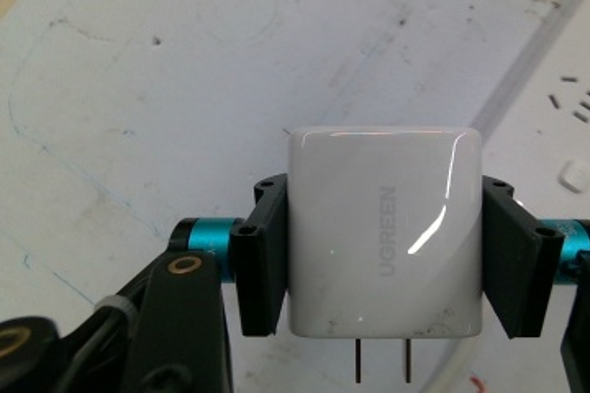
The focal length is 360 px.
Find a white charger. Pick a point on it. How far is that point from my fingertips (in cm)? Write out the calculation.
Where the fingertips would meet: at (379, 202), depth ≈ 11.2 cm
White charger: at (384, 182), depth ≈ 9.2 cm
Forward = object depth − fingertip depth = 9.2 − 11.2 = -2.0 cm
Right of the fingertips ≈ 0.0 cm
Down from the fingertips ≈ -0.6 cm
Total distance = √(forward² + right² + down²) = √((-2.0)² + 0.0² + (-0.6)²) = 2.1 cm
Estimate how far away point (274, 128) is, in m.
0.205
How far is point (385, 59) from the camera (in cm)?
20.8
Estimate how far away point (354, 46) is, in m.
0.209
